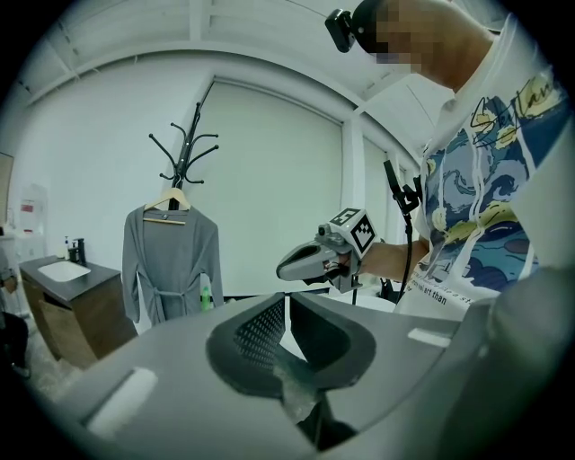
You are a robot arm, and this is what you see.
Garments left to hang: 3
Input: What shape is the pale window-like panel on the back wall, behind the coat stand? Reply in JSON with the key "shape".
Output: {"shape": "rectangular"}
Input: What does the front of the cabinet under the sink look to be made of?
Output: Brown wood or wood-look board
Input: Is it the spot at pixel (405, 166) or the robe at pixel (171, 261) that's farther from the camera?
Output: the spot at pixel (405, 166)
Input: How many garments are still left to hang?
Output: There are 3 garments left to hang.
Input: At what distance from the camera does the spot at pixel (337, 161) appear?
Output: about 1.4 m
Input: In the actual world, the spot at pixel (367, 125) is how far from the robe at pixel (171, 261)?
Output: about 2.4 m
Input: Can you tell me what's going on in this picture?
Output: A wide fisheye view shows a person in a patterned shirt with a device strapped to their head, holding a gripper with black-and-white markers on it, in a white room with a coat stand and a sink.
